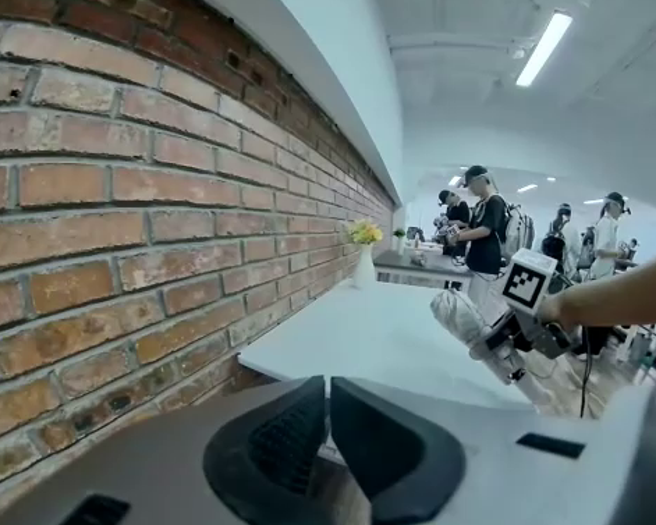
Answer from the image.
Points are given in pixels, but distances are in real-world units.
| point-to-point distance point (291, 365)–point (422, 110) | 14 ft |
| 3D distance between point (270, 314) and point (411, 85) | 12 ft |
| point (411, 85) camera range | 8 ft |
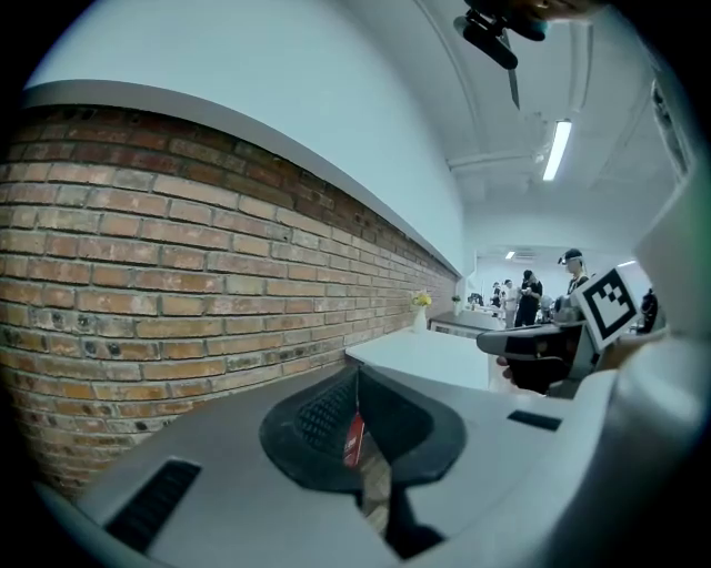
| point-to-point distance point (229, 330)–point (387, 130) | 4 ft |
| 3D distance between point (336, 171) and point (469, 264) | 12 ft |
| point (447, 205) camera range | 6 ft |
